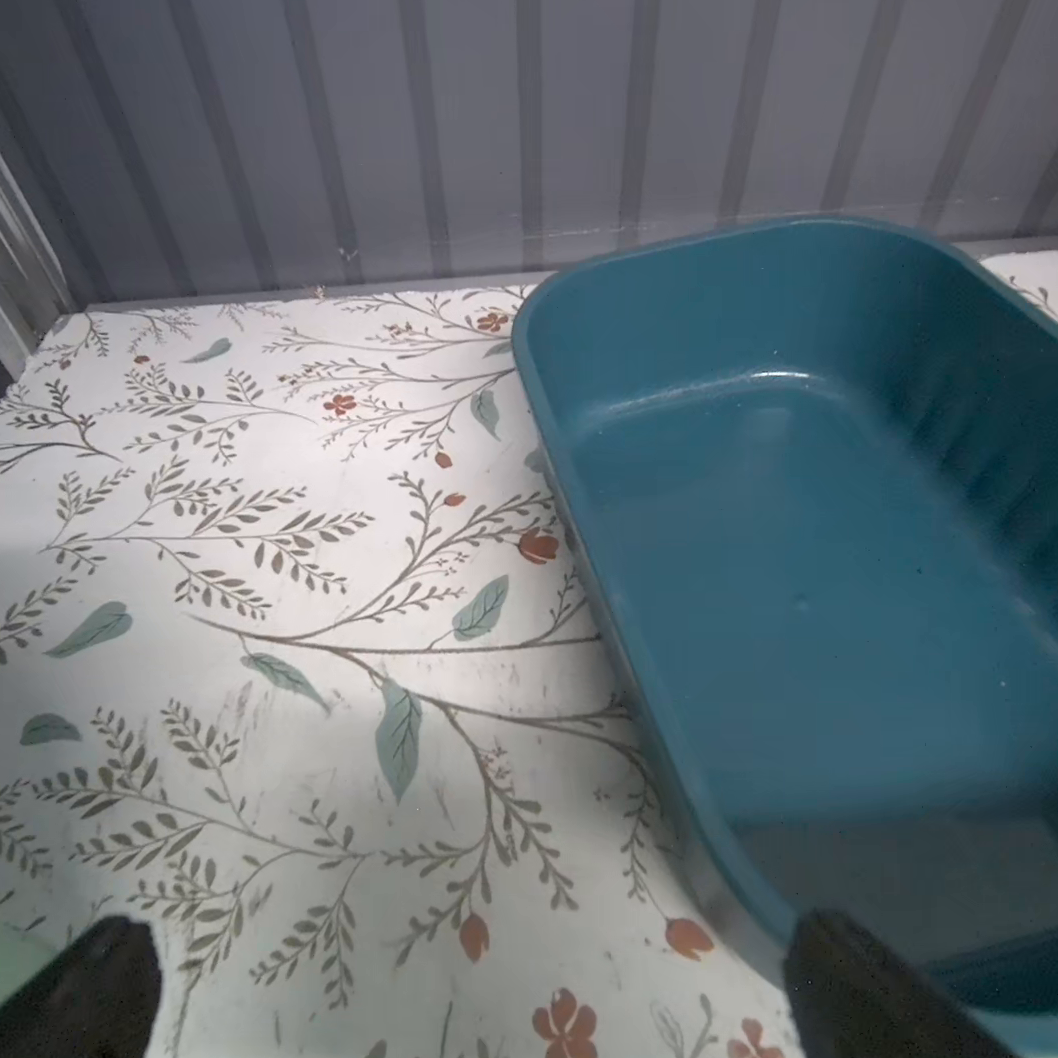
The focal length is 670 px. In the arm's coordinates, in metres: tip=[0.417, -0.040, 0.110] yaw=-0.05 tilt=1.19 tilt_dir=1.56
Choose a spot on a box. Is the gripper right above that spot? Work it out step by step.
Box: at (908, 590)
Spot straight below the gripper: (508, 1053)
Error right in the picture ≈ 0.143 m
Error up in the picture ≈ 0.121 m
Picture right, in the arm's axes = (cos(yaw), sin(yaw)) = (cos(-0.05), sin(-0.05)) = (0.999, -0.050)
Picture up, in the arm's axes = (-sin(yaw), cos(yaw)) = (0.050, 0.999)
Move = error right × picture right + error up × picture up = 0.143 × (0.999, -0.050) + 0.121 × (0.050, 0.999) = (0.149, 0.114) m
New position = tip + move = (0.417, -0.040) + (0.149, 0.114) = (0.566, 0.074) m
Distance to move = √(0.149² + 0.114²) = 0.188 m
Lined up (within 0.02 m)? 0.188 ≥ 0.02, so no
